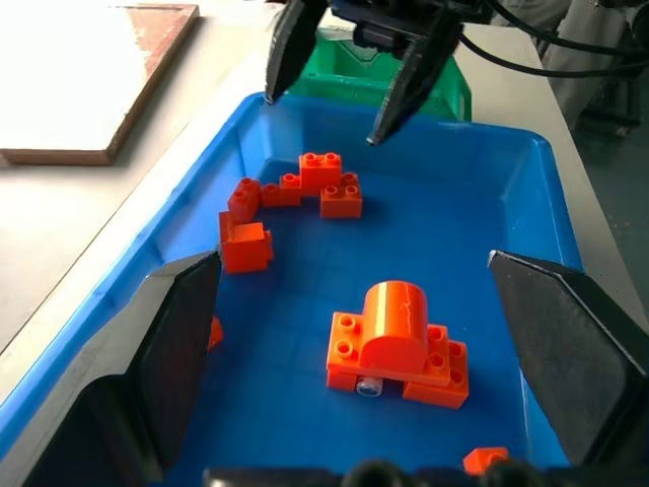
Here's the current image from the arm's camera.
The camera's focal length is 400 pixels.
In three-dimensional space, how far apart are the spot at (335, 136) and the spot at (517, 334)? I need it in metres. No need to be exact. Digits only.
0.26
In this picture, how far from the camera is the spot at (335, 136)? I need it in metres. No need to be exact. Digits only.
0.32
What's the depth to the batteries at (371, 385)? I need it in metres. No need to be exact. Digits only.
0.20
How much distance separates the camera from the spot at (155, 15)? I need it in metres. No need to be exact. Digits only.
0.53
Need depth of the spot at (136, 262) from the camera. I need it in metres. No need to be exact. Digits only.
0.20
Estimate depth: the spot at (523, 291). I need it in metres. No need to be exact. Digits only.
0.08
